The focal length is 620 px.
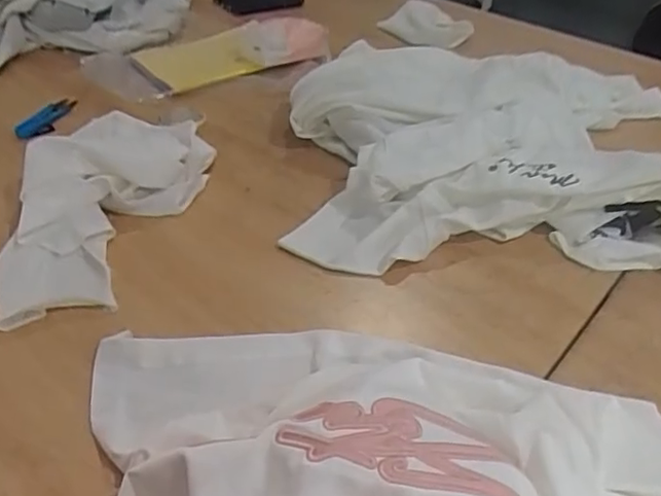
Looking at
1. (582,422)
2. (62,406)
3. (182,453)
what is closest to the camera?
(182,453)

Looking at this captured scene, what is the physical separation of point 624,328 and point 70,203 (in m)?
0.582

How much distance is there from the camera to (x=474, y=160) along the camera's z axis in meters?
0.718

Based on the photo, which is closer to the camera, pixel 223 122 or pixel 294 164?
pixel 294 164

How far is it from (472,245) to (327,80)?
0.310m

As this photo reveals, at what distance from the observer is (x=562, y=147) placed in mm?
719

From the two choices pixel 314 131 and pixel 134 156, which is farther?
pixel 314 131

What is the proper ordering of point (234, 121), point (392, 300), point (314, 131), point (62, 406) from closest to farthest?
point (62, 406) → point (392, 300) → point (314, 131) → point (234, 121)

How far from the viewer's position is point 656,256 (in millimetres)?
640

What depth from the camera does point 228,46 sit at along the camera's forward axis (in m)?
1.093

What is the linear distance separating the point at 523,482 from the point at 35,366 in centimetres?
41.3

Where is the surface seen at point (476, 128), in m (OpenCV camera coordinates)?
(0.175, -0.143, 0.737)

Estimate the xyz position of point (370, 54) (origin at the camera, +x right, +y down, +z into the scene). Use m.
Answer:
(0.057, -0.275, 0.875)

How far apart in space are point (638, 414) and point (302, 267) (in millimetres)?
334

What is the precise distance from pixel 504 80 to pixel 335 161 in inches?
10.19

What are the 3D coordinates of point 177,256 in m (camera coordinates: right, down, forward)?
(-0.163, 0.009, 0.655)

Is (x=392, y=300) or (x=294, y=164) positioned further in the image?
(x=294, y=164)

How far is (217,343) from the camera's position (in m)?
0.556

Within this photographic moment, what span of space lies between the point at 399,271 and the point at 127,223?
320 mm

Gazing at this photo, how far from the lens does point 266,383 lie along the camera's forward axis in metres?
0.519

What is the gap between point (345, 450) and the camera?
1.286 feet

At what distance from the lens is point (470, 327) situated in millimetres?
579

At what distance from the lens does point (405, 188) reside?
0.693 meters
